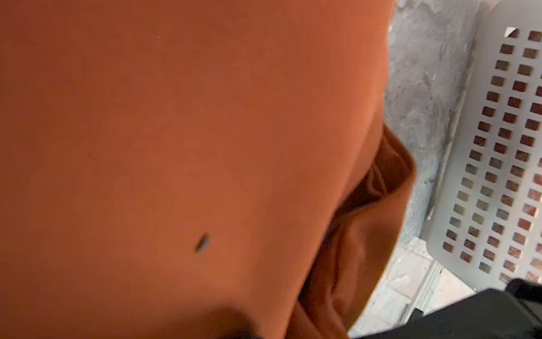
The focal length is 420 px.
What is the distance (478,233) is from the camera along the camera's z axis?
1.035ft

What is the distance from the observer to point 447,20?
0.207 metres

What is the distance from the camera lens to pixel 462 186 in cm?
31.7

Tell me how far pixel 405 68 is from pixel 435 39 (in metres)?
0.043

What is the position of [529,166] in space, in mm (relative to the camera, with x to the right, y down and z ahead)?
(164, -3, 282)

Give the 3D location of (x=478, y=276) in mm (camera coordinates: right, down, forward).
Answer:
(147, 70, 324)

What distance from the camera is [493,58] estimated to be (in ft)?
0.944

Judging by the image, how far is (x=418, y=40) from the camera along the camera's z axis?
0.172m

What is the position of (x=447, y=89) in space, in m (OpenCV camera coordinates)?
(0.108, -0.047, 0.263)

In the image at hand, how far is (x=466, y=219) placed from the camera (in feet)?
1.047

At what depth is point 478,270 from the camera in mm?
323

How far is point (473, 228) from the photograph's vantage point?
1.040ft

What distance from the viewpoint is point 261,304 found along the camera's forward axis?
0.339 feet
